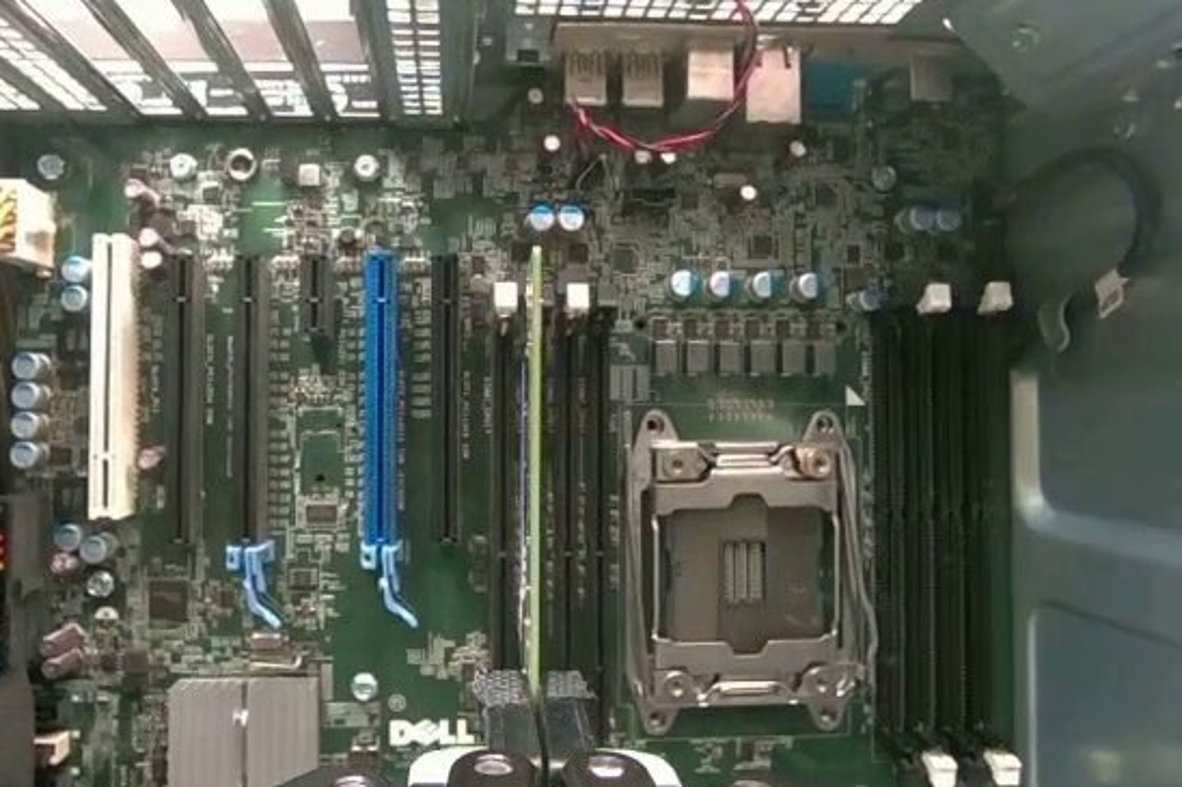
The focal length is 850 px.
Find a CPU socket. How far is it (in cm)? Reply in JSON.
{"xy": [738, 527], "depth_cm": 27.3}
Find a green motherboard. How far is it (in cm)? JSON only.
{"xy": [570, 296], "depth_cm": 25.8}
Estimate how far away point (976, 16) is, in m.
0.226
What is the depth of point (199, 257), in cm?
26.7
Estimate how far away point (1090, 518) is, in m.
0.251
